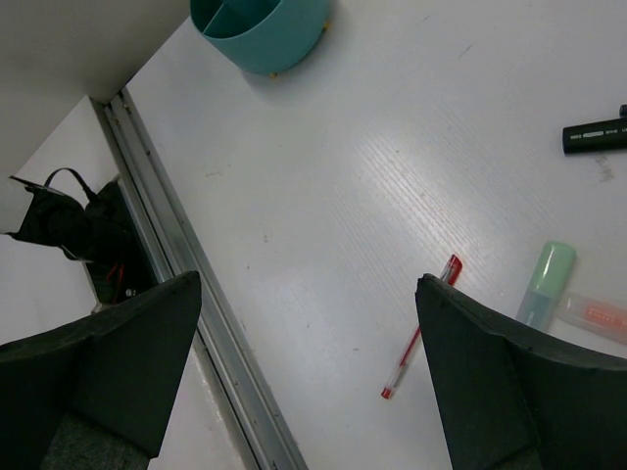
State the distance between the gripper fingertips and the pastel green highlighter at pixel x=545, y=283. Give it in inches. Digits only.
9.9
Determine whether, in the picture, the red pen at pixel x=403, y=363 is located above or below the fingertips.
below
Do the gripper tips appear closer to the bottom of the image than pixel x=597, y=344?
no
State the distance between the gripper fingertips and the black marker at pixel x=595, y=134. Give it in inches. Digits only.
12.1
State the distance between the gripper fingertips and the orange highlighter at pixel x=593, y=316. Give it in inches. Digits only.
10.7
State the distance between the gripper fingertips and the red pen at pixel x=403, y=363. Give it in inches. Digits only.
9.8
